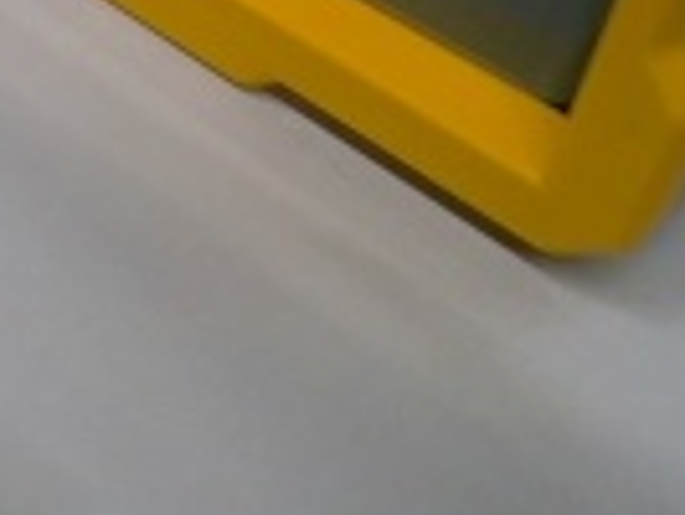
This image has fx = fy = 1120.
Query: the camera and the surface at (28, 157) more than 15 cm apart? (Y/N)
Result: Y
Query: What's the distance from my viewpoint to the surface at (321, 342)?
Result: 19.9 cm
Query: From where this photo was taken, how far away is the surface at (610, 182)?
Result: 18.5 cm
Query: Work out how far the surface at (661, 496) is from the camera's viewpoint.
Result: 19.2 cm
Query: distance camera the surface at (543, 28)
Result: 18.9 cm
